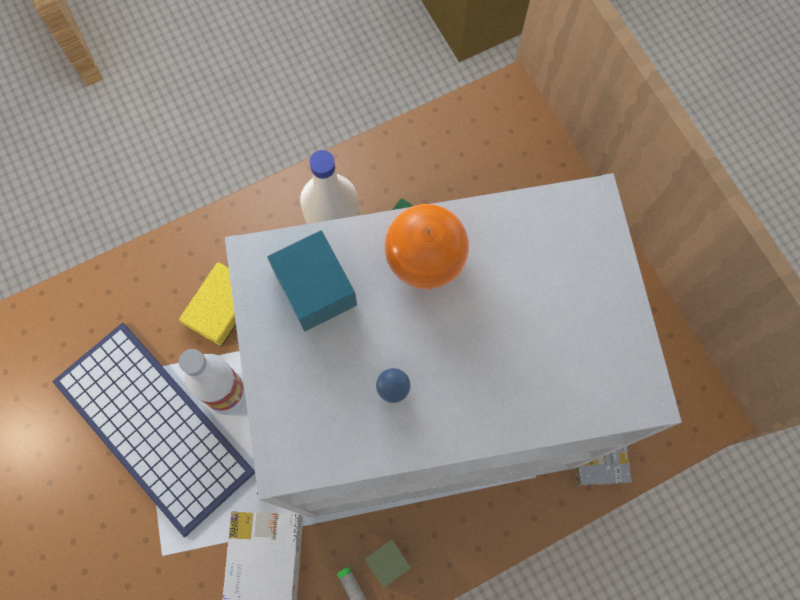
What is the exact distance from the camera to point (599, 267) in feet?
2.608

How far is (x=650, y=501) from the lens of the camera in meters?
1.907

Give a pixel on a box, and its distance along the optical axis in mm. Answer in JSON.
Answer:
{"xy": [313, 280], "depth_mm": 744}

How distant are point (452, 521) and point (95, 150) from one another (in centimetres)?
145.5

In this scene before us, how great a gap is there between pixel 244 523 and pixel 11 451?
1.213ft

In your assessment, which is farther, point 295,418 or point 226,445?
point 226,445

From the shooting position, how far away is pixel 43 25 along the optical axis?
2244mm

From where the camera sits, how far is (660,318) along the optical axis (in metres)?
1.271

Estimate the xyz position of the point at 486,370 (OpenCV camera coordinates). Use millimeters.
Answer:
(79, 64, 766)

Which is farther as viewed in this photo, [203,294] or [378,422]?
[203,294]

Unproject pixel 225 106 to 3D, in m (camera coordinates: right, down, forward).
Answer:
(-0.452, -0.502, 2.180)

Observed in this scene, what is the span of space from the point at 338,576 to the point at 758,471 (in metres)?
1.195

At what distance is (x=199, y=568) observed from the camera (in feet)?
3.819

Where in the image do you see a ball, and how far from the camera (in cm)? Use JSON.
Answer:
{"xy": [393, 385], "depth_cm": 73.1}

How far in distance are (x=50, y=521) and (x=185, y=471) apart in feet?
0.659

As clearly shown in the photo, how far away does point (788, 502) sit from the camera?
1.909m

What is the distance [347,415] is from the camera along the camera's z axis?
29.66 inches

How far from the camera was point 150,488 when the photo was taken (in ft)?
3.870

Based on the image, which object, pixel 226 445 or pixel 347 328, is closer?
pixel 347 328
